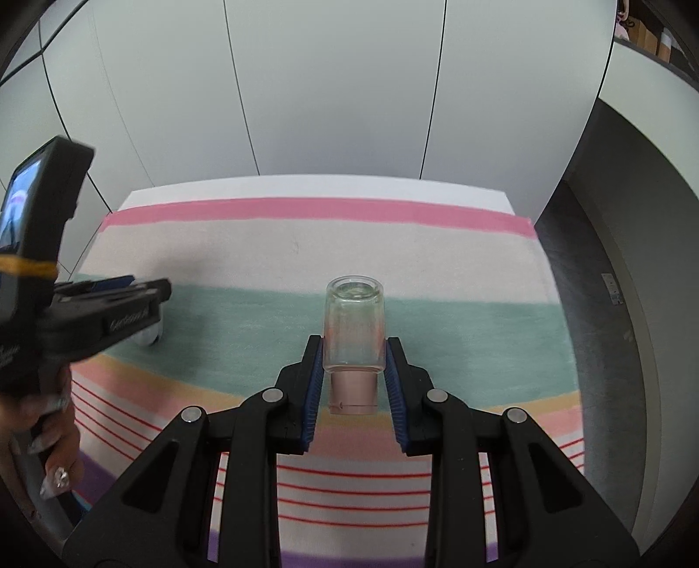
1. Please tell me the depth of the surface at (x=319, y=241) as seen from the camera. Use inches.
9.7
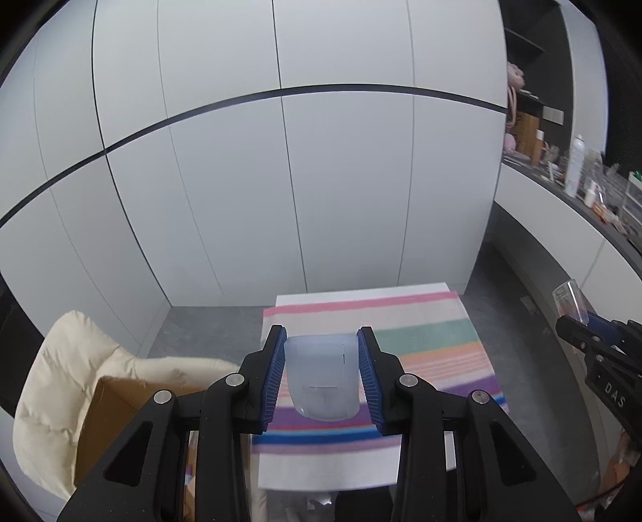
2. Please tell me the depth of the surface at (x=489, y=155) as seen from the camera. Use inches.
30.0
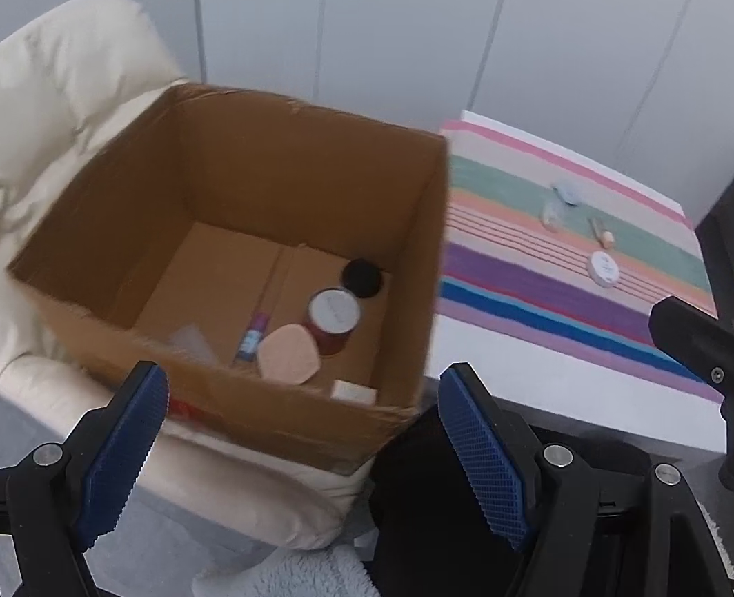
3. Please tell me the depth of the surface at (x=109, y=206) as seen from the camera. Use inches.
13.2
